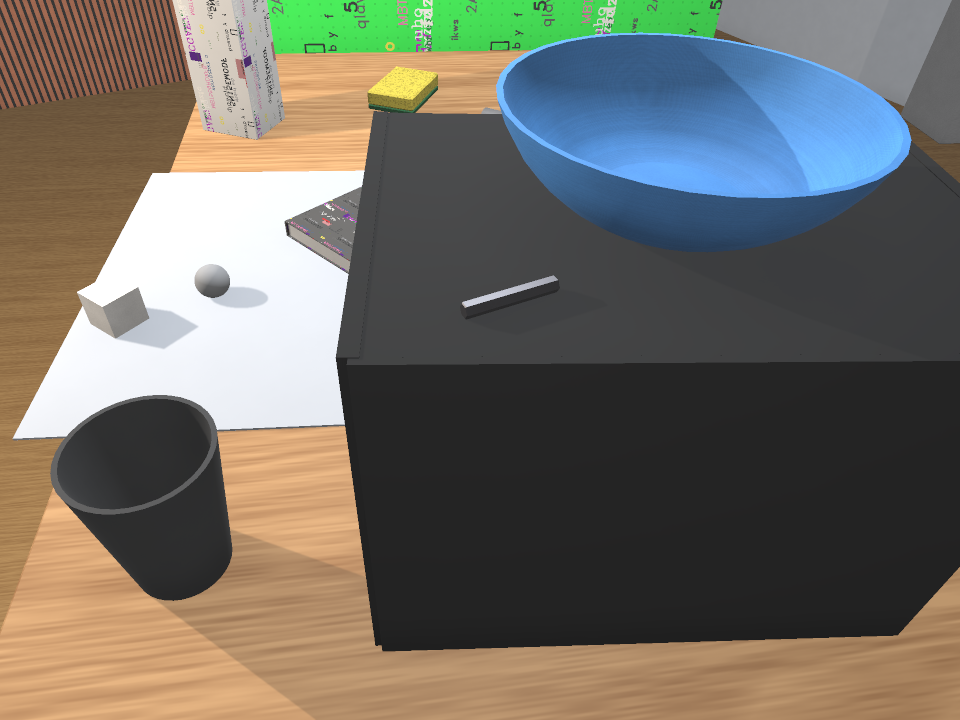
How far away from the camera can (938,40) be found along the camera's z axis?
3.021 metres

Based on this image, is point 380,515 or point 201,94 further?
point 201,94

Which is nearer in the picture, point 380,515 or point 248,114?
point 380,515

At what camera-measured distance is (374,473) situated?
11.40 inches

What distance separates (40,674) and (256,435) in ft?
0.625

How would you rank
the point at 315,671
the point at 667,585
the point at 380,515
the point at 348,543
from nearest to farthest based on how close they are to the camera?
the point at 380,515 → the point at 667,585 → the point at 315,671 → the point at 348,543

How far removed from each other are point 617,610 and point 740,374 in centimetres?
17.5

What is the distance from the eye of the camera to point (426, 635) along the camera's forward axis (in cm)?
38.5

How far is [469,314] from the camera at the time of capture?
267mm

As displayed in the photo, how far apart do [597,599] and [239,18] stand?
2.393 feet

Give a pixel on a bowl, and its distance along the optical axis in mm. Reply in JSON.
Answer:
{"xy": [697, 137], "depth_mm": 371}

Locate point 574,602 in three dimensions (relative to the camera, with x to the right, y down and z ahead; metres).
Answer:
(0.050, 0.127, 0.369)

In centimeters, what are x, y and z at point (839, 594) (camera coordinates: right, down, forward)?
(19.3, 12.6, 37.7)

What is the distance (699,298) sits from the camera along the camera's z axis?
0.285m

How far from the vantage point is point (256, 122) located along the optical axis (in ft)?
2.810

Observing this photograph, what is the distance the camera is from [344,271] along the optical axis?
2.181 ft

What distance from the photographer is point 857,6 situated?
134.02 inches

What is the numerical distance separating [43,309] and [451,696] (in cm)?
207.2
